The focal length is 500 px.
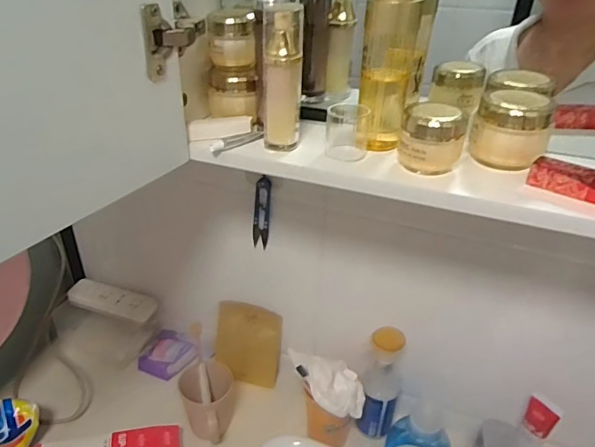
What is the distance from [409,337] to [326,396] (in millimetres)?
158

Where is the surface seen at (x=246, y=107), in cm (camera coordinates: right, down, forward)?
(-5.9, -12.9, 56.5)

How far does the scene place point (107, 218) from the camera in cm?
85.4

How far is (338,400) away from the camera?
26.14 inches

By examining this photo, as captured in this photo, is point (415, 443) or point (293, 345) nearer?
point (415, 443)

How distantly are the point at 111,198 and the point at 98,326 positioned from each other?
1.646 ft

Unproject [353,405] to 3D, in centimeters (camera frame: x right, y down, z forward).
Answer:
(7.6, 24.9, 66.9)

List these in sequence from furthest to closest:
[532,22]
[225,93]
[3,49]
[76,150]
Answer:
[532,22]
[225,93]
[76,150]
[3,49]

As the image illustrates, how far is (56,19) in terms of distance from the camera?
381mm

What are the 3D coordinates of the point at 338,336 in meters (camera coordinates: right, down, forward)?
(0.063, 0.179, 0.776)

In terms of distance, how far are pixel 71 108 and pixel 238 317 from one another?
506 millimetres

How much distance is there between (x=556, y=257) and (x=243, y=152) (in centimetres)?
38.0

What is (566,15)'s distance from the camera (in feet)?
3.210

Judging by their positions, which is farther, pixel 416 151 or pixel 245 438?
pixel 245 438

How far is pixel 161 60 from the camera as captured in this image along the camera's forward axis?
1.519 feet

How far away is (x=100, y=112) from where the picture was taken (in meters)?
0.426

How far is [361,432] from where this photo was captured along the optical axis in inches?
30.45

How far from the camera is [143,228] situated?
34.34 inches

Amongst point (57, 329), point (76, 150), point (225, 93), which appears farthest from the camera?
point (57, 329)

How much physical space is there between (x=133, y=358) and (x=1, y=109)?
0.612m

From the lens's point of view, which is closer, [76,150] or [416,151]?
[76,150]

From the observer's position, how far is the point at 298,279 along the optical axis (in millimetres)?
763

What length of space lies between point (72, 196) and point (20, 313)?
1.222 feet
